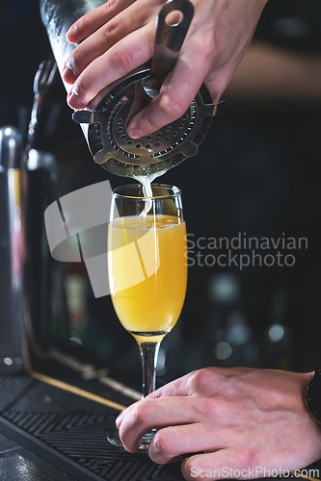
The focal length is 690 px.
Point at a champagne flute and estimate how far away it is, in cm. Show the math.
Location: (147, 270)
Edges: (147, 447), (152, 186)
Size in pixels = √((152 - 147)² + (447 - 186)²) = 261 px
Actual size ≈ 21.0 cm
Distance from the camera = focal length × actual size / size in pixels = 690 × 21.0 / 261 = 55.5 cm
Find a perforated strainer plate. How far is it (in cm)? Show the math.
Location: (150, 145)
Edges: (89, 136), (208, 128)
Size in pixels = √((208 - 89)² + (136 - 128)²) = 119 px
Actual size ≈ 8.6 cm
Distance from the camera = focal length × actual size / size in pixels = 690 × 8.6 / 119 = 49.9 cm
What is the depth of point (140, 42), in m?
0.44
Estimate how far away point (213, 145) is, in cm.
81.2
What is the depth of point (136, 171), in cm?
51.4
